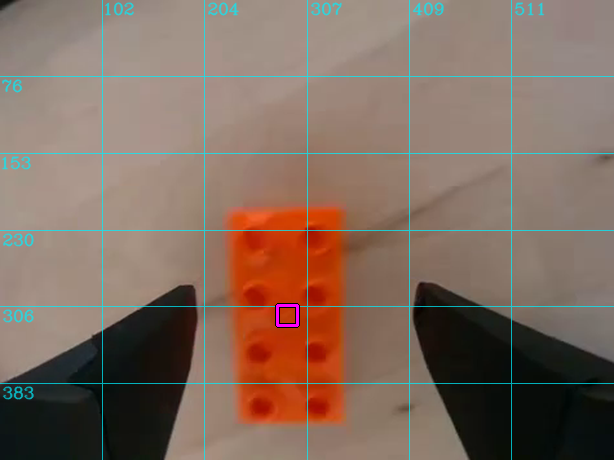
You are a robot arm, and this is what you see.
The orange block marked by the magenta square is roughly 3.1 cm across.
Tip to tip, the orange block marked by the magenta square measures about 6.3 cm.
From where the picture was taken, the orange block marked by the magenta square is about 12.0 cm away.
